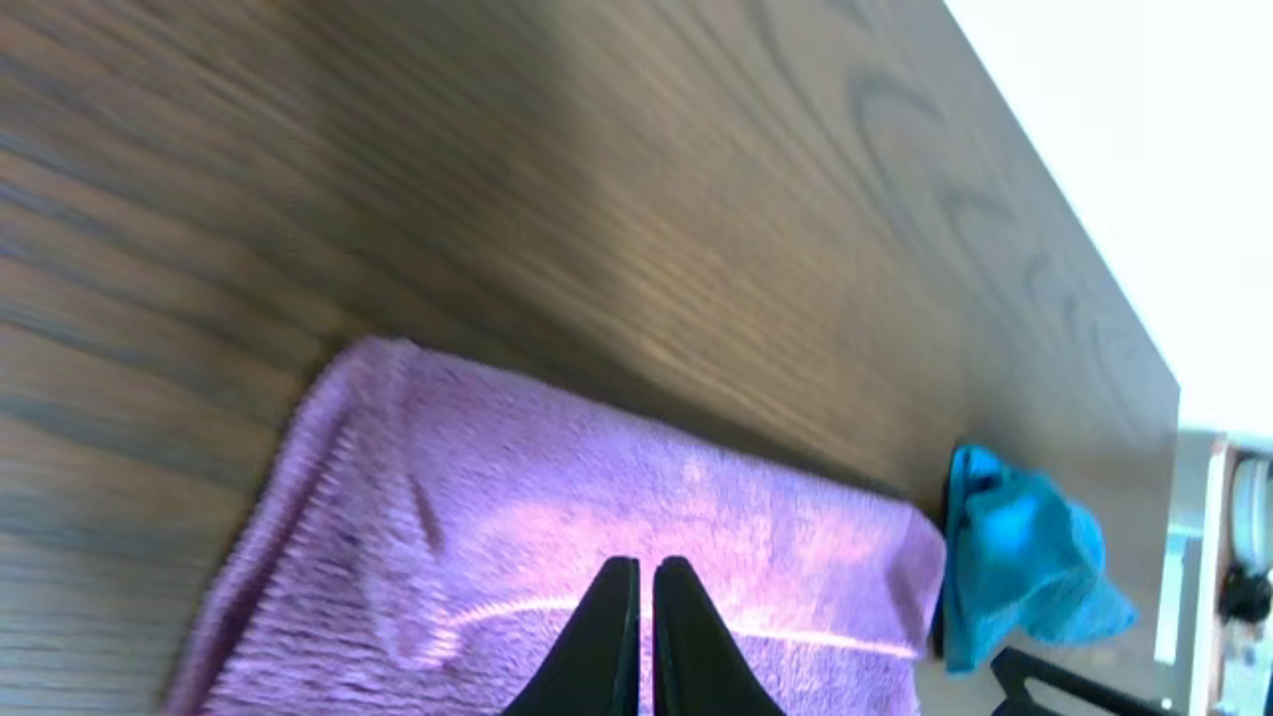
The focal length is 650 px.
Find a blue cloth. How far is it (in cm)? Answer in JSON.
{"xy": [1027, 583], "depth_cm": 34.3}
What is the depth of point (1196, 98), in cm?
41.5
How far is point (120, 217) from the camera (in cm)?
13.0
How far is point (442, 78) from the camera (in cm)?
17.3
